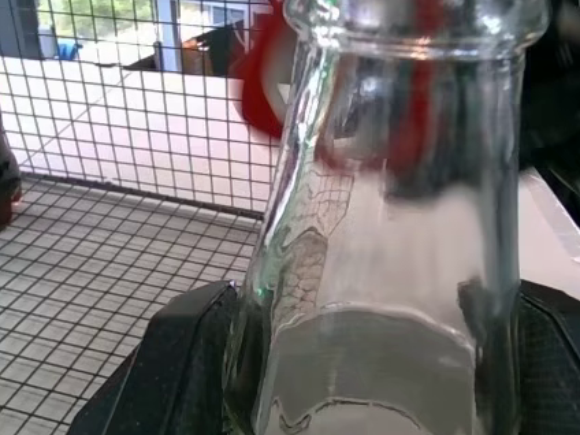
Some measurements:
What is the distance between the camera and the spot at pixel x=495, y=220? 0.074 meters
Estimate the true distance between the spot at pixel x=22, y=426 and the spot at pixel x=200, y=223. 0.160 meters
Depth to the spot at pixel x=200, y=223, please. 0.340 meters
